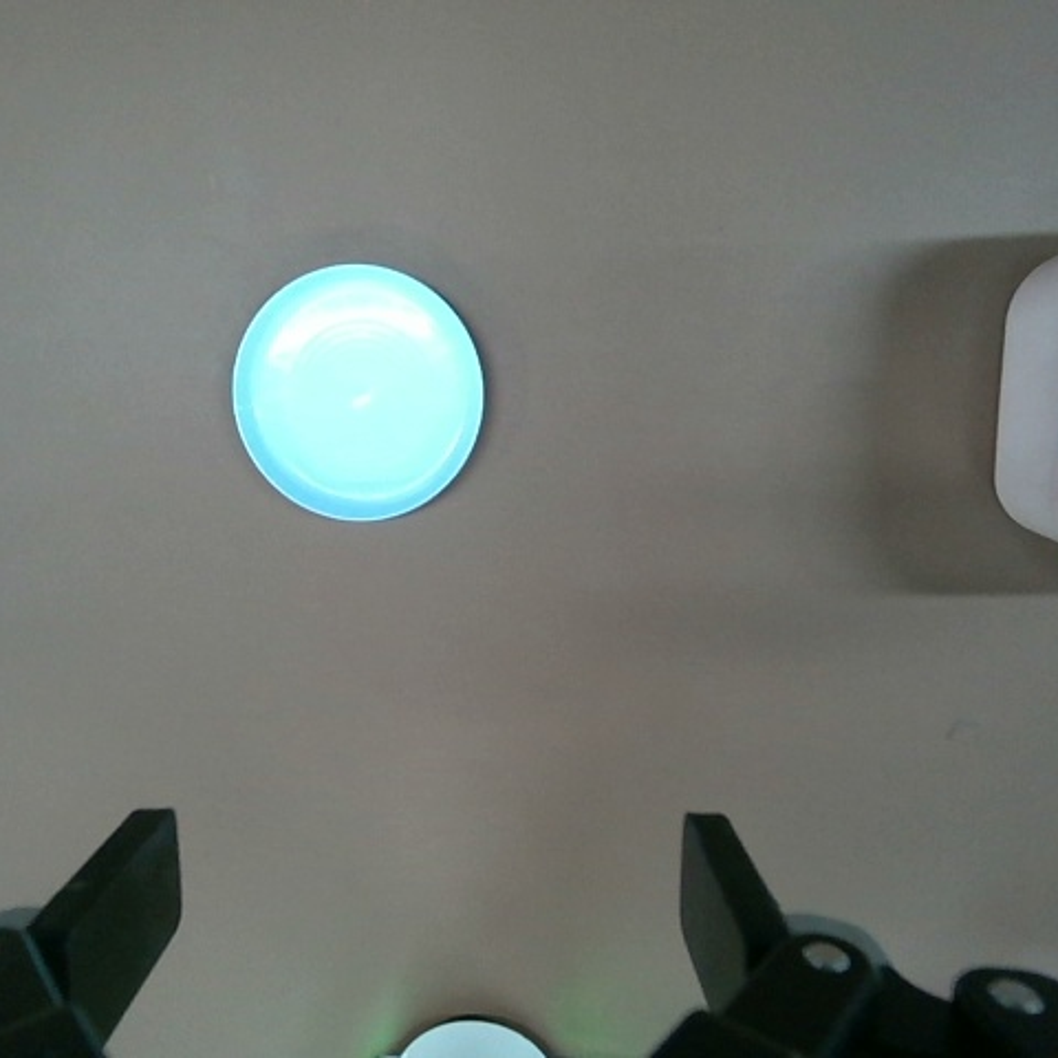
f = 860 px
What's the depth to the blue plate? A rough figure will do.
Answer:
64 centimetres
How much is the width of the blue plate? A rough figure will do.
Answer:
18 centimetres
